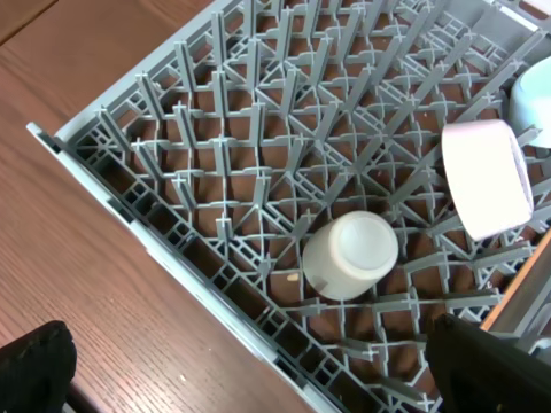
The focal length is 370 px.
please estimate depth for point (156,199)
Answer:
It's roughly 39.9 centimetres from the lens.
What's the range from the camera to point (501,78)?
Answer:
Maybe 46.5 centimetres.
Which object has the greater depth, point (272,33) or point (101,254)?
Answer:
Point (272,33), I'd say.
